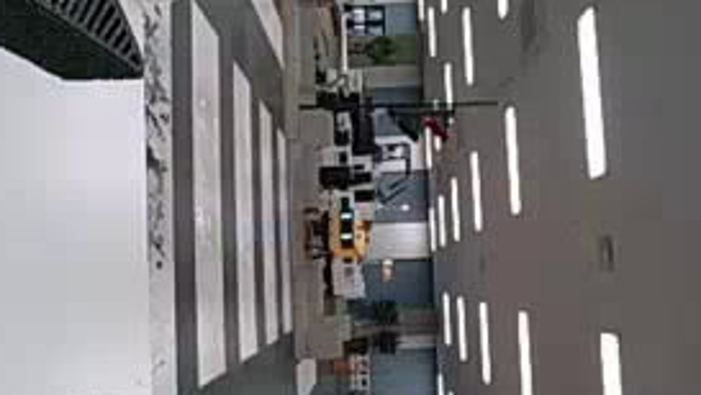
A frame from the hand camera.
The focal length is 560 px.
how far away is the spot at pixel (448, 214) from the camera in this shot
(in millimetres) about 9229 millimetres
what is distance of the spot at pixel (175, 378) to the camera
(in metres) about 2.66 metres
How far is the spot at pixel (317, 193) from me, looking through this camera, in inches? about 326 inches
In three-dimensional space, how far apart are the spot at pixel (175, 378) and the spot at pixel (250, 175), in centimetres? about 219 centimetres
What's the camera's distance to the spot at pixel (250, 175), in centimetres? about 458 centimetres
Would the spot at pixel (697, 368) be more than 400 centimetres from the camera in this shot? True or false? false
